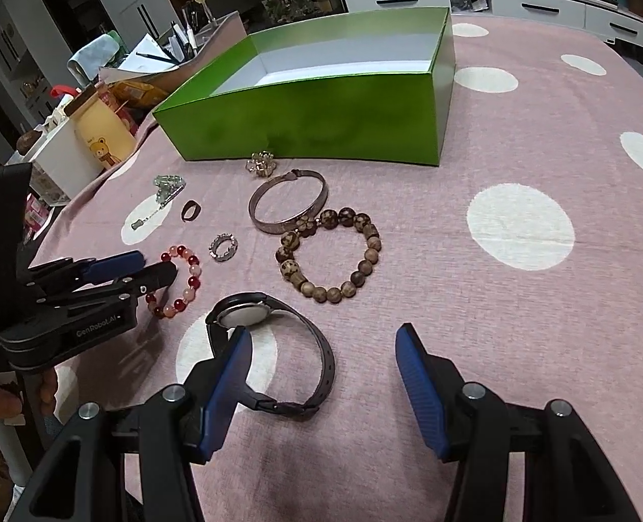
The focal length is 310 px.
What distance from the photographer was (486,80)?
261 mm

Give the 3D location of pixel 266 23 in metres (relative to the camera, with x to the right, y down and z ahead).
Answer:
(-0.625, -2.620, 2.696)

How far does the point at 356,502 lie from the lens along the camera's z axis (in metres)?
0.111

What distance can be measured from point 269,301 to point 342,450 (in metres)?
0.083

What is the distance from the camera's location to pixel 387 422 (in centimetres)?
13.0

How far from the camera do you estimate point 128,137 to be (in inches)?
15.87

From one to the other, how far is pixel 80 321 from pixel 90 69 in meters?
0.671

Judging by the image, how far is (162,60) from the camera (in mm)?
406

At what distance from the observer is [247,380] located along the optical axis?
16.2 cm

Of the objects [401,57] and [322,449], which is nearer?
[322,449]

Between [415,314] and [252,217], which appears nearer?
[415,314]

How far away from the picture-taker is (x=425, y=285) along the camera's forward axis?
163 millimetres

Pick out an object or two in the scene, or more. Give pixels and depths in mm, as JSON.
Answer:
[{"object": "black watch", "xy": [274, 328], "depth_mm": 176}]

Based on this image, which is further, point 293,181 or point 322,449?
point 293,181

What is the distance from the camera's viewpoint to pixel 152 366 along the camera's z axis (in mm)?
184

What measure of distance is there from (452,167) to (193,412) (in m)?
0.214

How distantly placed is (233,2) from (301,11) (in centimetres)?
178.4

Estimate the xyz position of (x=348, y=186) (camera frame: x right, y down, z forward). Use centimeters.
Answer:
(1.9, -5.4, 22.3)
